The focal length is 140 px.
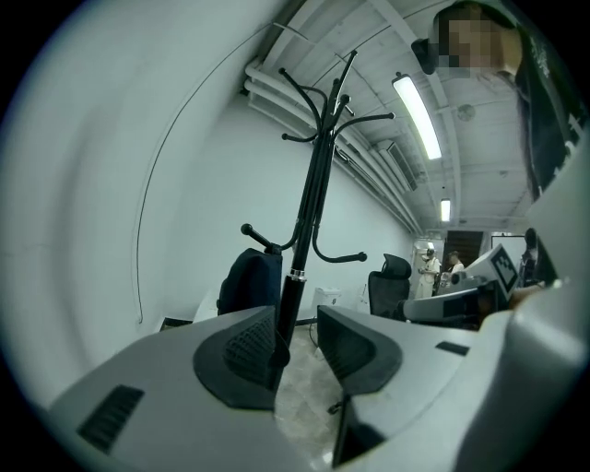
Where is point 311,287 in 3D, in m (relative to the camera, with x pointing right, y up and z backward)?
(0.201, -0.693, -1.824)

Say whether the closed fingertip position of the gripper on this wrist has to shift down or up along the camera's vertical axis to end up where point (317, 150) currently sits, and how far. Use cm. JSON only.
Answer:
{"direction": "up", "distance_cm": 27.7}

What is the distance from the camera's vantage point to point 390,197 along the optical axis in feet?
8.308

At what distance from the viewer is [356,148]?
1601mm

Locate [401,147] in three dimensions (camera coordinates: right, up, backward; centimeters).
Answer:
(160.6, 137.1, -160.9)

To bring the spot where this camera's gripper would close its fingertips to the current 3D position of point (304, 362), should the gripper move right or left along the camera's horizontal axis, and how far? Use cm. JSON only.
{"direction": "right", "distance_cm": 7.6}

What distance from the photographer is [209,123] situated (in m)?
0.985

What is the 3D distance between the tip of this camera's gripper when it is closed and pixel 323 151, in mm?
354

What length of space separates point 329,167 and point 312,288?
176.6cm

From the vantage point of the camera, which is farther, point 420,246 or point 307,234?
point 420,246

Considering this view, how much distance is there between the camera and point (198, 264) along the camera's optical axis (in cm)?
111.7

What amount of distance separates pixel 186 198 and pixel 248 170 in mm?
664

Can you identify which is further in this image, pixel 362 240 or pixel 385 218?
pixel 385 218

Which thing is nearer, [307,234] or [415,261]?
[307,234]

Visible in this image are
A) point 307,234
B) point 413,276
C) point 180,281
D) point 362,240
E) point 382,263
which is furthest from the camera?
point 413,276

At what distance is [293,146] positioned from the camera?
1.598 m

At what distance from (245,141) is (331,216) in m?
1.464

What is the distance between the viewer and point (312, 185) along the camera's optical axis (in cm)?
31.6

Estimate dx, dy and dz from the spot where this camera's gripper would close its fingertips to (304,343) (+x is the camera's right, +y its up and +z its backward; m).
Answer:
(0.092, -1.238, -1.323)

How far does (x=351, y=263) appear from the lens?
2299 mm

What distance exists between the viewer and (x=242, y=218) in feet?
4.347

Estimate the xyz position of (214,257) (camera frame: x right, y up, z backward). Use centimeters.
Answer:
(-77.2, -20.0, -119.3)

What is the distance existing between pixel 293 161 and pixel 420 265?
5.277m

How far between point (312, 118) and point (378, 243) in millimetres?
2709

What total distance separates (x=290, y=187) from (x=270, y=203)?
334 millimetres

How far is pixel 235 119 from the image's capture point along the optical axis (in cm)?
119.3

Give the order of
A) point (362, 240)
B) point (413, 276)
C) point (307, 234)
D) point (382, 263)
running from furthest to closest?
point (413, 276) → point (382, 263) → point (362, 240) → point (307, 234)
